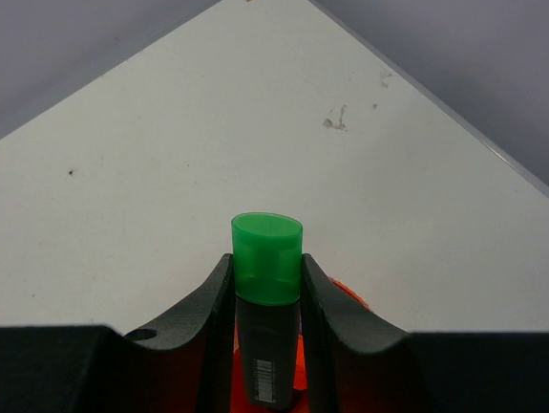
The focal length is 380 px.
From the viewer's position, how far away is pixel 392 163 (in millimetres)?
388

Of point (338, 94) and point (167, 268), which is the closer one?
point (167, 268)

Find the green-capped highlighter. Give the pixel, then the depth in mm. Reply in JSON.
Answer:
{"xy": [266, 344], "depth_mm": 147}

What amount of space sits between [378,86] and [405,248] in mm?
191

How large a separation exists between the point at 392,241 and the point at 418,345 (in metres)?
0.336

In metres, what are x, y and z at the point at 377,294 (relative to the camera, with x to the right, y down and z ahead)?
(0.093, 0.080, 0.339)

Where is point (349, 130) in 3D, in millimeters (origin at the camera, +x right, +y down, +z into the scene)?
(82, -83, 410)

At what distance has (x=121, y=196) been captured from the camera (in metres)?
0.412

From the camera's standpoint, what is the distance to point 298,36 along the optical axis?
473 mm

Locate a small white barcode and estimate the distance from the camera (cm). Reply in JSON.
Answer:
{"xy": [265, 383], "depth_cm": 15.6}

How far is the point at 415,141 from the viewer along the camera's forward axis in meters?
0.396

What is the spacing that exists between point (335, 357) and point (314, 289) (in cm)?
4.1

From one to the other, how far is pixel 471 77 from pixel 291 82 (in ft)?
0.646

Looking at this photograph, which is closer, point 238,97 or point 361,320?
point 361,320

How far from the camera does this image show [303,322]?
4.92 inches

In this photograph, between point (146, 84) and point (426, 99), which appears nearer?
point (426, 99)

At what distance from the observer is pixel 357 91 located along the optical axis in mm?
430

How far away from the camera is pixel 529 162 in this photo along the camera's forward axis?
15.96 inches

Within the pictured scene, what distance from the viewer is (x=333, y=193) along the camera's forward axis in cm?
38.3
